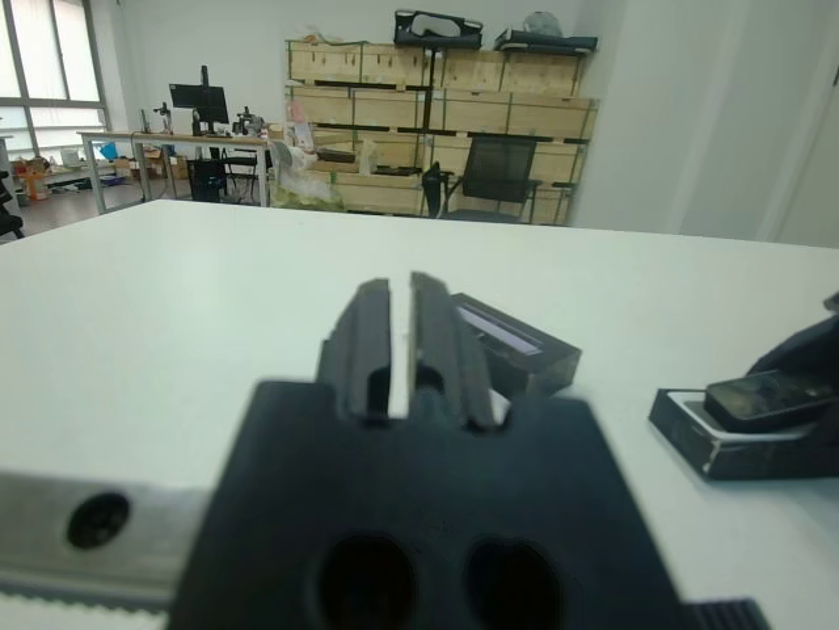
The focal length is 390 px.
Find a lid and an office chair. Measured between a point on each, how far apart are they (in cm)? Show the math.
Lid: pixel (514, 347), depth ≈ 23.3 cm
Office chair: pixel (497, 177), depth ≈ 245.3 cm
Gap in the image plane ≈ 106.9 cm
Depth gap = 245.3 - 23.3 = 222.0 cm
Distance = √(gap in the image plane² + depth gap²) = √(106.9² + 222.0²) = 246.4 cm
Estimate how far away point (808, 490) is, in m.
0.172
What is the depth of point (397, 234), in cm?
59.2
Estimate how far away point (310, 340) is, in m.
0.276
